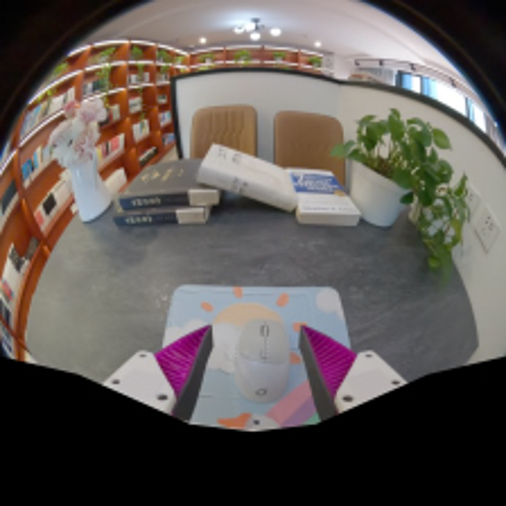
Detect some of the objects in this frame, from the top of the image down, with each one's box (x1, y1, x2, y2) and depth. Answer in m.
- brown chair: [190, 104, 258, 158]; 1.021 m
- brown chair: [273, 111, 346, 185]; 0.866 m
- white book: [197, 145, 296, 212]; 0.362 m
- black book: [117, 160, 219, 210]; 0.383 m
- white flower vase: [350, 160, 407, 228]; 0.357 m
- white book: [287, 169, 361, 226]; 0.413 m
- black book: [113, 199, 210, 226]; 0.377 m
- blue mouse pad: [163, 285, 350, 429]; 0.266 m
- white computer mouse: [235, 319, 289, 402]; 0.200 m

